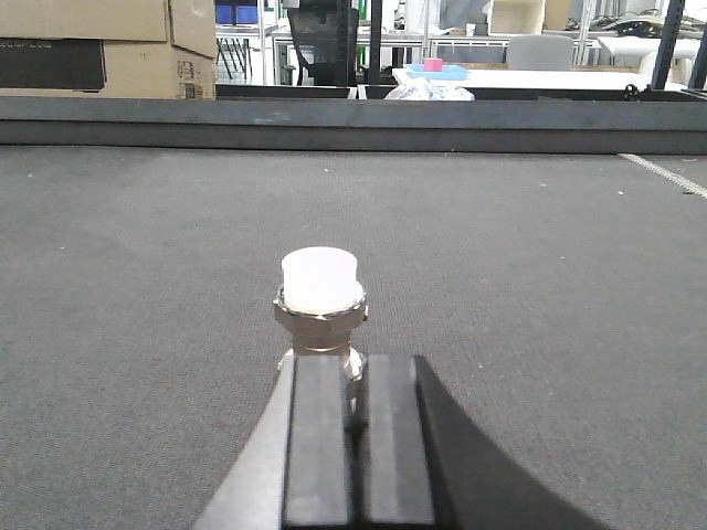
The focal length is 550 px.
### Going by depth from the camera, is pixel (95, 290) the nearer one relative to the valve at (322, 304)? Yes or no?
No

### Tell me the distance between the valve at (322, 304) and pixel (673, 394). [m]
0.235 m

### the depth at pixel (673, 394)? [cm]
34.3 cm

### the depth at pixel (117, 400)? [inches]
13.1 in

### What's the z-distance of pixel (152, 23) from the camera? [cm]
83.6 cm

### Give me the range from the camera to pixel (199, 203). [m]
0.657 m

